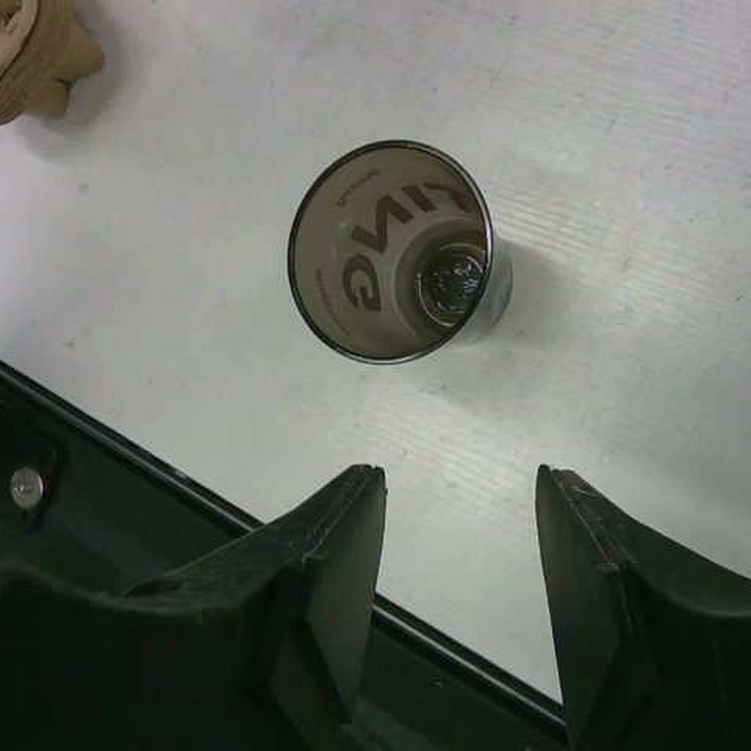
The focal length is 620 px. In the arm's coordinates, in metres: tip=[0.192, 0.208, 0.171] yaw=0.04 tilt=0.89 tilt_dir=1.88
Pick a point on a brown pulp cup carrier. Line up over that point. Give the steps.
Brown pulp cup carrier: at (28, 47)
Spot straight below the gripper: (559, 402)
Offset right in the image ≈ -0.298 m
Offset up in the image ≈ 0.199 m
Image right, in the arm's axes = (cos(yaw), sin(yaw)) = (cos(0.04), sin(0.04)) = (0.999, 0.040)
Image up, in the arm's axes = (-sin(yaw), cos(yaw)) = (-0.040, 0.999)
Move = offset right × image right + offset up × image up = -0.298 × (0.999, 0.040) + 0.199 × (-0.040, 0.999) = (-0.306, 0.187) m
Goal = tip + move = (0.192, 0.208) + (-0.306, 0.187) = (-0.114, 0.395) m
Distance to move = √((-0.306)² + 0.187²) = 0.359 m
Lined up before moving (within 0.02 m)? 0.359 ≥ 0.02, so no
